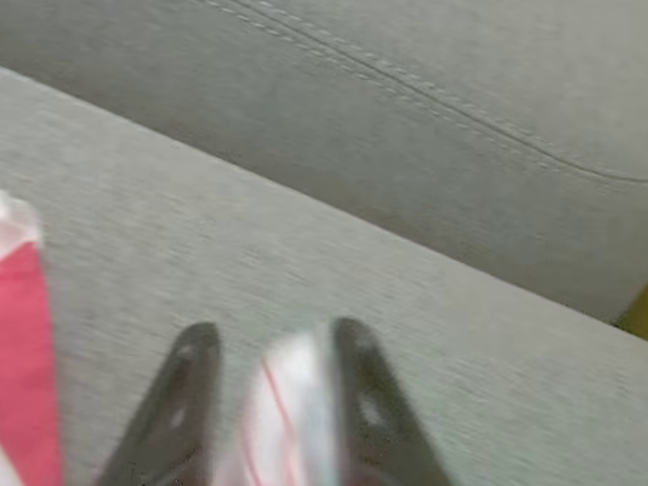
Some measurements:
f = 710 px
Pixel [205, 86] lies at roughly 305 mm from the camera.
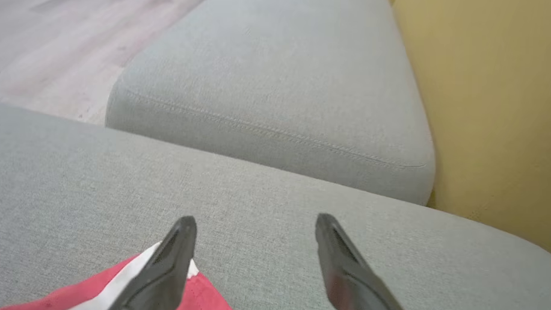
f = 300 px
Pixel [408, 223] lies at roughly 311 mm from the camera.
